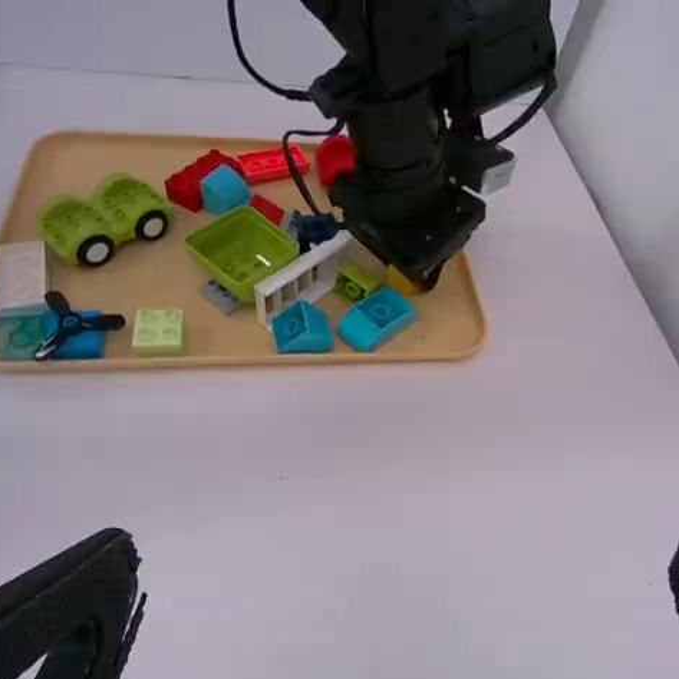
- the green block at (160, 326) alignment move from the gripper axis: 17.6 cm left, 8.5 cm down.
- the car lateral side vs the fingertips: Left.
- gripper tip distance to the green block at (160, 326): 35.3 cm.
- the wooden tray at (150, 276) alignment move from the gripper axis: 20.6 cm left, 6.8 cm down.
